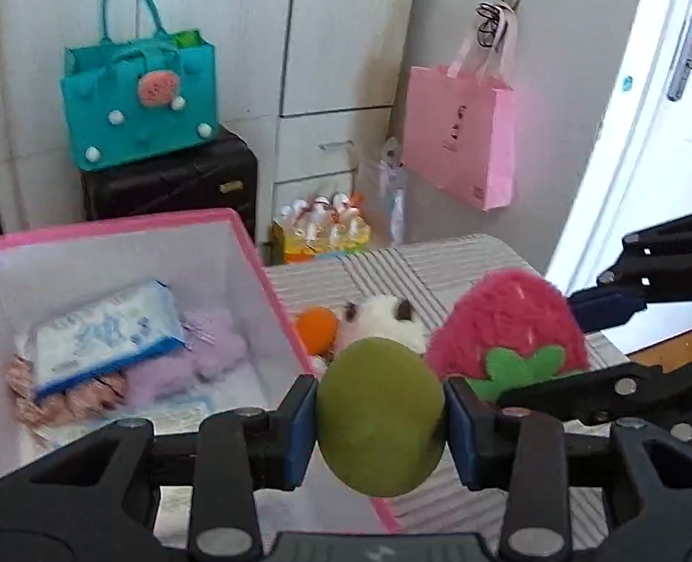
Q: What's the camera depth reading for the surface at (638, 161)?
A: ~94.7 cm
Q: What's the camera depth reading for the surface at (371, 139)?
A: ~146.0 cm
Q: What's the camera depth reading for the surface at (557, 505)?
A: ~7.1 cm
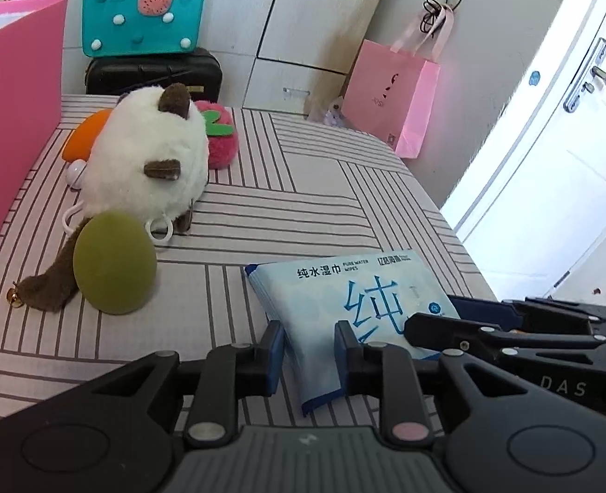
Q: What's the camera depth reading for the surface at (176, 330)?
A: ~15.5 cm
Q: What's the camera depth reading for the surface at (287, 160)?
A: ~29.8 cm
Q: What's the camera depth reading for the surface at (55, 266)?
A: ~13.7 cm
